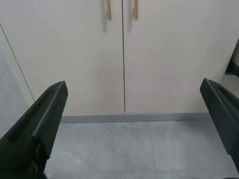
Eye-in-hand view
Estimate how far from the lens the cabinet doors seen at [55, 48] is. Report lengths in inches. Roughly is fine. About 25 in.
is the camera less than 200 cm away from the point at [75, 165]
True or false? true
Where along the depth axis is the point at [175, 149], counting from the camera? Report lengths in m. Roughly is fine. I'd say 0.83 m.
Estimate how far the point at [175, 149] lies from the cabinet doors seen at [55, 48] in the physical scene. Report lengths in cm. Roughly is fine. Estimated: 67 cm.
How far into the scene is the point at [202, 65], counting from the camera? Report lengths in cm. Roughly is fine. The depth is 69 cm.
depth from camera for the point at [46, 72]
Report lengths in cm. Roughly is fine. About 69 cm from the camera.
